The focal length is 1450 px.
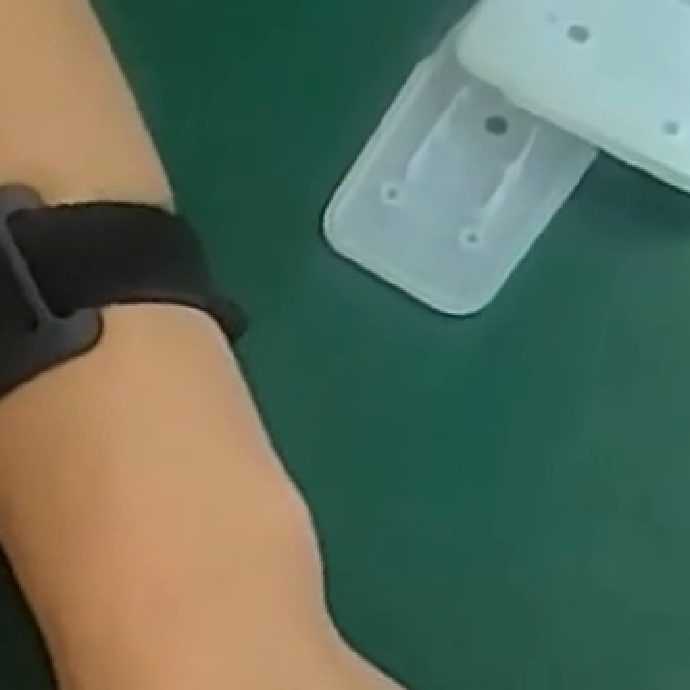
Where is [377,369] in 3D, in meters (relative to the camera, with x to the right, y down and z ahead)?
(0.007, 0.005, 0.317)

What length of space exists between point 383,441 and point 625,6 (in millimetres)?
113

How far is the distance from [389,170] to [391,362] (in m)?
0.04

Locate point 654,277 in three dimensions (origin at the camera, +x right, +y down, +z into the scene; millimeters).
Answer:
(67, -15, 318)

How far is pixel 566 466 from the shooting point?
0.31 meters

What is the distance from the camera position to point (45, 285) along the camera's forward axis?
0.823 ft

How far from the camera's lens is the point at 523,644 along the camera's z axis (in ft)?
0.98

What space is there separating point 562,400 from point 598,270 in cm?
3.0

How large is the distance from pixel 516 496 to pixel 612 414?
0.03 m

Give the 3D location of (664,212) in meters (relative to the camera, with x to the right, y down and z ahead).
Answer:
(0.070, -0.029, 0.319)

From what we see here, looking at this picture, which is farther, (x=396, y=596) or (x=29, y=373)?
(x=396, y=596)

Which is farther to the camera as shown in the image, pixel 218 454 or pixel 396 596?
pixel 396 596

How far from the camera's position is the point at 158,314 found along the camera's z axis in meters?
0.26

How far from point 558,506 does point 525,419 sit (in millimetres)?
19

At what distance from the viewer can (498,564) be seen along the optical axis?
1.000 ft

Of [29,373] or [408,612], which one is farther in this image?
[408,612]

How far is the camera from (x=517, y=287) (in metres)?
0.32

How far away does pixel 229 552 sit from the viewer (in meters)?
0.25

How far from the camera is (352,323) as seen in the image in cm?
31.9

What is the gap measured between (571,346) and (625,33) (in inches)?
2.84

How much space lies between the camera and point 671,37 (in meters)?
0.32
